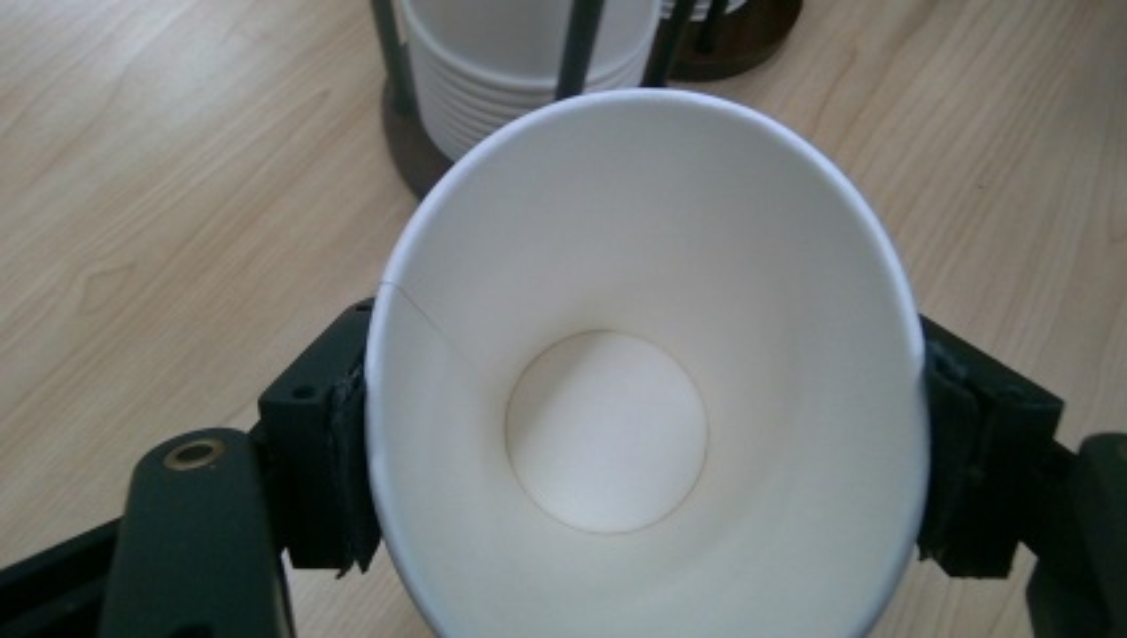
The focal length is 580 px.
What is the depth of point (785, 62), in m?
0.247
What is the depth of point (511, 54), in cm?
14.8
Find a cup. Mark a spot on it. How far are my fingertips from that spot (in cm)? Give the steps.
Where the fingertips would meet: pixel (612, 357), depth ≈ 11.4 cm
Cup: pixel (625, 400), depth ≈ 13.2 cm
Forward = object depth - fingertip depth = 13.2 - 11.4 = 1.8 cm
Right of the fingertips ≈ 0.5 cm
Down from the fingertips ≈ 1.1 cm
Total distance = √(forward² + right² + down²) = √(1.8² + 0.5² + 1.1²) = 2.2 cm
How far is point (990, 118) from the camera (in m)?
0.248
